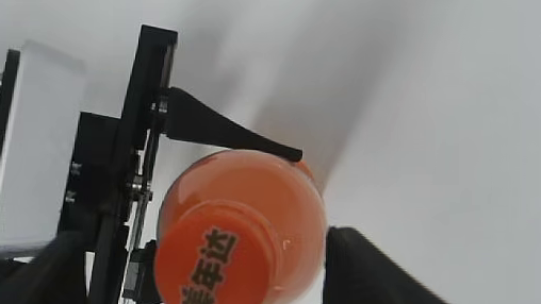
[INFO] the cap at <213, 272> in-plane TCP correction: 1 millimeter to the right and 3 millimeters down
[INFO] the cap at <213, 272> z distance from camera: 126 millimeters
